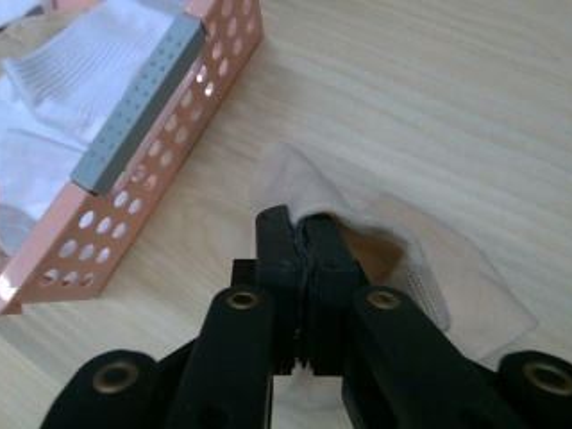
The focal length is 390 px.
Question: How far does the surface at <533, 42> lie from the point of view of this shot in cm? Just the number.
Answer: 22.3

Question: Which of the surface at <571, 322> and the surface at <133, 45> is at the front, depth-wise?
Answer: surface at <571, 322>

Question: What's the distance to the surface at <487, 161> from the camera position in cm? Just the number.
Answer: 21.0

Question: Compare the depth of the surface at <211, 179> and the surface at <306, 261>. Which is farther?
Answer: surface at <211, 179>

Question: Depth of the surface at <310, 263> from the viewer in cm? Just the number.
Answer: 8.4

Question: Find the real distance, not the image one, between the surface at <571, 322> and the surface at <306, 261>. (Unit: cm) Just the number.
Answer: 16.8

